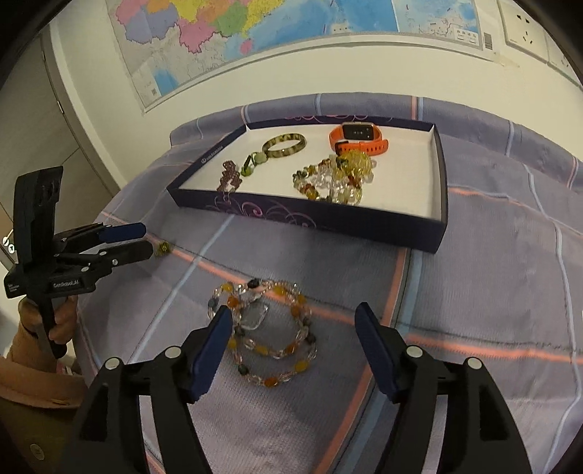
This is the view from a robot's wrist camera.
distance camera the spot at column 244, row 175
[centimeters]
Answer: 26.0 centimeters.
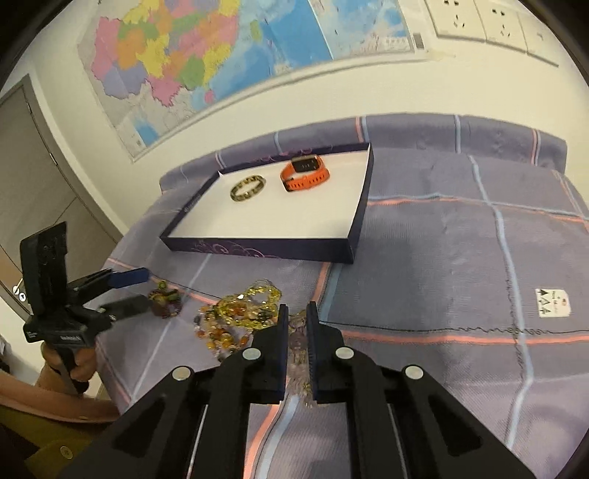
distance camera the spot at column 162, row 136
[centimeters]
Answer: 51.1 centimeters.
